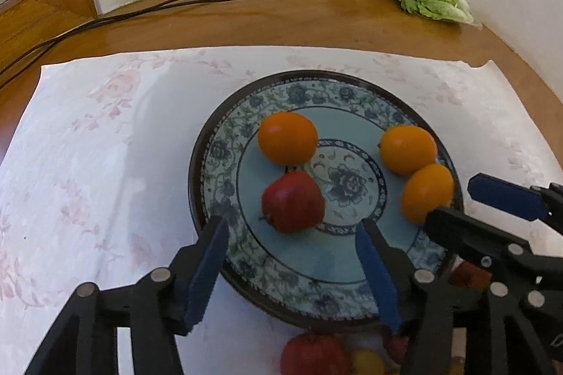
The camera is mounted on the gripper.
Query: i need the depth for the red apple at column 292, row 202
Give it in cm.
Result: 12.9 cm
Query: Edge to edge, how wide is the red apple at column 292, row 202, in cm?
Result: 3.1 cm
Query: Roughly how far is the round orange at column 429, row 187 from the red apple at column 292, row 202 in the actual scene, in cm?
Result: 8.3 cm
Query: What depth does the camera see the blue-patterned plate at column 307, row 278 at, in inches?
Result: 5.1 in
